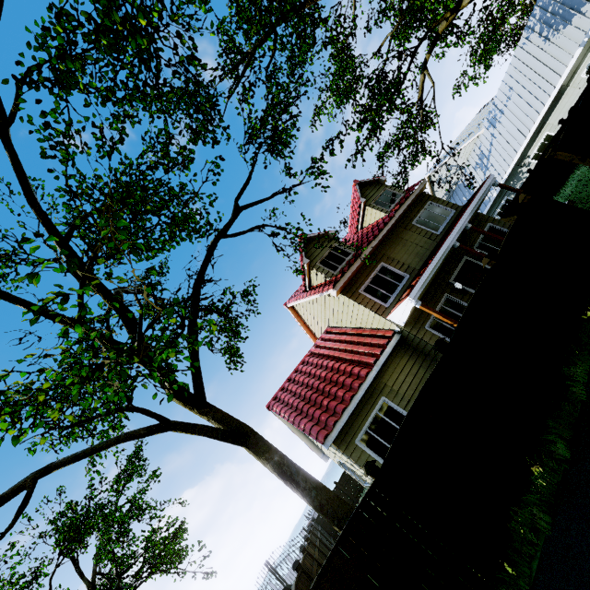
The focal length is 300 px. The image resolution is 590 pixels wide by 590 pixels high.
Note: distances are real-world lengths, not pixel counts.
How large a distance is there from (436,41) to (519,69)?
12103 mm

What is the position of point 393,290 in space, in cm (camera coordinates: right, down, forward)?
(425, -18, 1277)

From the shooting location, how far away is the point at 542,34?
1720cm

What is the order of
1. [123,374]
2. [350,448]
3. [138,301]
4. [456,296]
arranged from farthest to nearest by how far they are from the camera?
[456,296], [350,448], [138,301], [123,374]

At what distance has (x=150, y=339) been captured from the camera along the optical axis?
5.08m

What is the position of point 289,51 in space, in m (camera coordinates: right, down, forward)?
(-0.17, -8.10, 9.80)

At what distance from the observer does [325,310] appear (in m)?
15.0

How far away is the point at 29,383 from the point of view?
520cm

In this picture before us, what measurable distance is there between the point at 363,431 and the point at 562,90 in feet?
72.7

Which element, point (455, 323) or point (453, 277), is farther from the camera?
point (453, 277)

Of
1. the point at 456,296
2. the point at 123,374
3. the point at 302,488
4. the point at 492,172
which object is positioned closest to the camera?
the point at 123,374

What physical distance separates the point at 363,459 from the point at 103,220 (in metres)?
10.5

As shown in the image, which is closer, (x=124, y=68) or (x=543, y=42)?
(x=124, y=68)

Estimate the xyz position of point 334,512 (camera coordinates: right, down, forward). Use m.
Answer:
(0.92, 5.09, 6.92)

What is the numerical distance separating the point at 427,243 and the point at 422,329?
4.63 meters

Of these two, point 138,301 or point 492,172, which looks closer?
point 138,301

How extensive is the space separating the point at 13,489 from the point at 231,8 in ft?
59.2

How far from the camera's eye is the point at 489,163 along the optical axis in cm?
2297

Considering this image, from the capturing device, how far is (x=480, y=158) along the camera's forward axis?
23.9 meters

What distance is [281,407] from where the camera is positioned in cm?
1322

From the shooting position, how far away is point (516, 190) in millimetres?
12836

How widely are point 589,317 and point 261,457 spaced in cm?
818

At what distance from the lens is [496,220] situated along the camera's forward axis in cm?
1440
